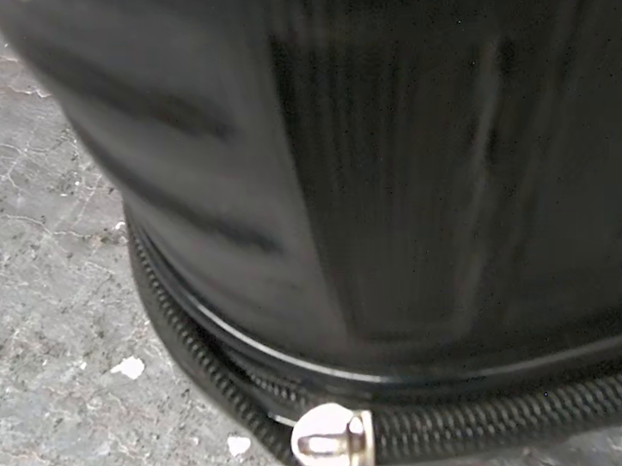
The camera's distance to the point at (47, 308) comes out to 243 mm.
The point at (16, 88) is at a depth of 310 mm.
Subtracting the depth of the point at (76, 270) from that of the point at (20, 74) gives 65 mm.
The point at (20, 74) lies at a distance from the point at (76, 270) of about 125 mm.
